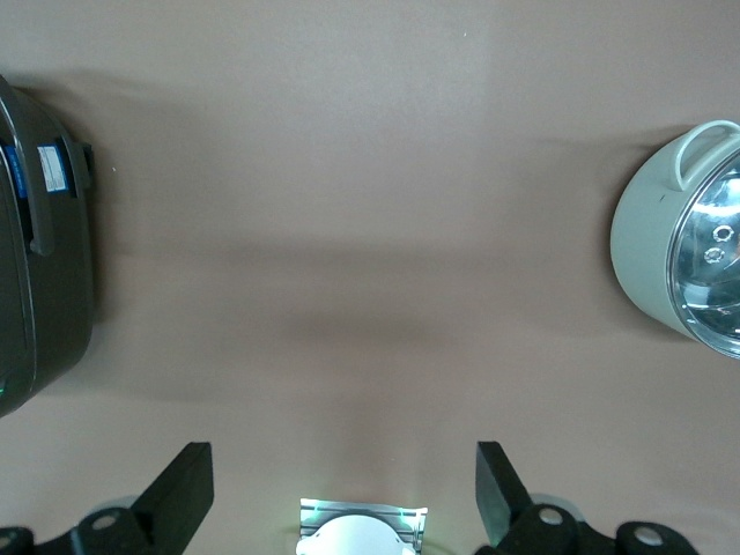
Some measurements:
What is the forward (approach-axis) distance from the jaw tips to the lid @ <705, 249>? 0.279 m
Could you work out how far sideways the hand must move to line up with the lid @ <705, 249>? 0.336 m to the right
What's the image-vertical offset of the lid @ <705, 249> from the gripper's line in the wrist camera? 0.071 m up
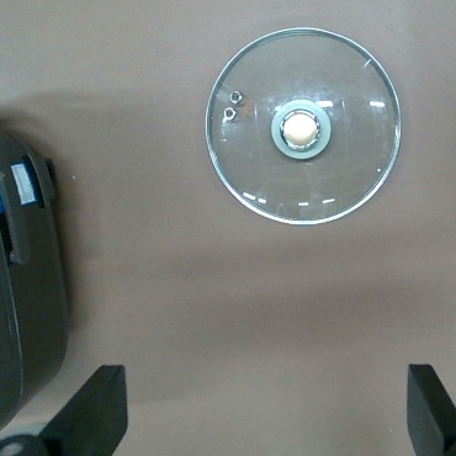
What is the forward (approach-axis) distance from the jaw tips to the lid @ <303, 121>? 0.388 m
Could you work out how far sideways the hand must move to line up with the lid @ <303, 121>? 0.016 m to the right
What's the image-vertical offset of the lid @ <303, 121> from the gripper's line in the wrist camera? 0.112 m up
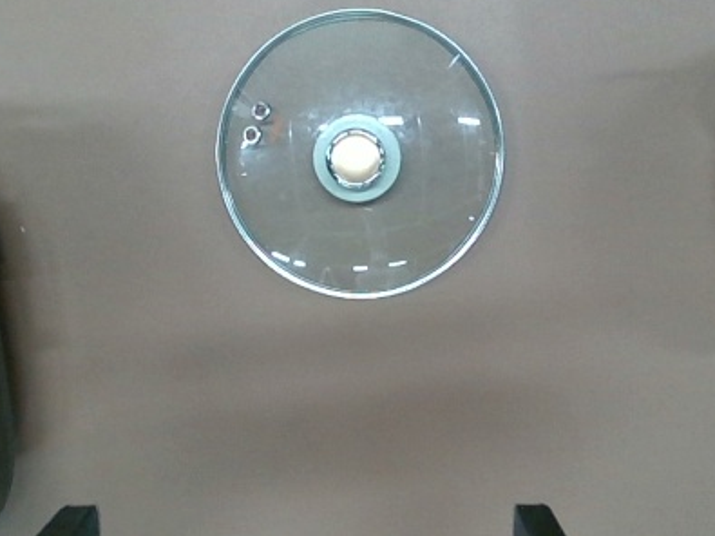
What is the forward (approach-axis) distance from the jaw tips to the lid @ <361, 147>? 0.388 m
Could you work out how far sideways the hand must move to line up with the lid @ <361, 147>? 0.016 m to the right
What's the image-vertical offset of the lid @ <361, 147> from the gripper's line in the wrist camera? 0.112 m up
